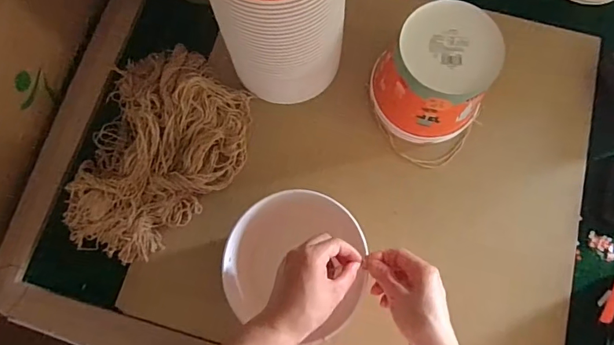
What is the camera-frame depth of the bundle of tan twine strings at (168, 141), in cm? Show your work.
Edges: (201, 55), (109, 257)
Physical size across the view ≈ 31.6 cm
Size in pixels = √((201 - 109)² + (257 - 55)²) = 222 px
Focal length ≈ 450 px
Distance from the camera = focal length × physical size / size in pixels = 450 × 31.6 / 222 = 64.1 cm
